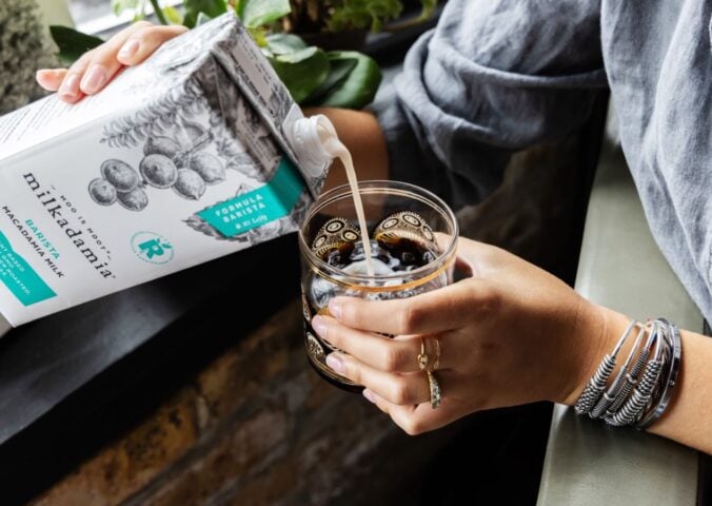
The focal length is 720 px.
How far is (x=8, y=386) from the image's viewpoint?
1.97 feet

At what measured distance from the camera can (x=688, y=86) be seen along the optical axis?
0.56 meters

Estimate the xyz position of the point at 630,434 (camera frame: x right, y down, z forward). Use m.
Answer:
(0.21, 0.14, 0.55)

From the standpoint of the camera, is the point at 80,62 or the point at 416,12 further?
the point at 416,12

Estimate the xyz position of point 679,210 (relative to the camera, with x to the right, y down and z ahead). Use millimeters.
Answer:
(263, -35, 583)

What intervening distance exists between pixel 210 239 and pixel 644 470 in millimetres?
350

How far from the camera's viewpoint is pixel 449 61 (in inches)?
28.9

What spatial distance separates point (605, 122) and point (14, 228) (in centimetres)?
70

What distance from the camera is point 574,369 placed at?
1.84 ft

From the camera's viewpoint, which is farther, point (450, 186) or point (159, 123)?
point (450, 186)

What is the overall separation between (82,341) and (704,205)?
0.53 meters

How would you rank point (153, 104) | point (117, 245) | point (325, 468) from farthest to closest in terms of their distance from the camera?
point (325, 468), point (117, 245), point (153, 104)

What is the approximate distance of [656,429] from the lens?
0.54m

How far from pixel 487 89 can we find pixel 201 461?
501 millimetres

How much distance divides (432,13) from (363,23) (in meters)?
0.19

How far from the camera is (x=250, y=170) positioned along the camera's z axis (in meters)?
0.42

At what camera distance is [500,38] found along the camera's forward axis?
2.31ft

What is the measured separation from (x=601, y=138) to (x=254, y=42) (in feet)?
1.95

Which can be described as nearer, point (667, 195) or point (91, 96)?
point (91, 96)

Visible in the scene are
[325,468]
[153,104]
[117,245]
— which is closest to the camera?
[153,104]

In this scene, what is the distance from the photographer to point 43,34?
2.23 feet

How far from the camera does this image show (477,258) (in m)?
0.57

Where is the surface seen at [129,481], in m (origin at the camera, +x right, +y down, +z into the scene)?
(-0.23, 0.23, 0.72)
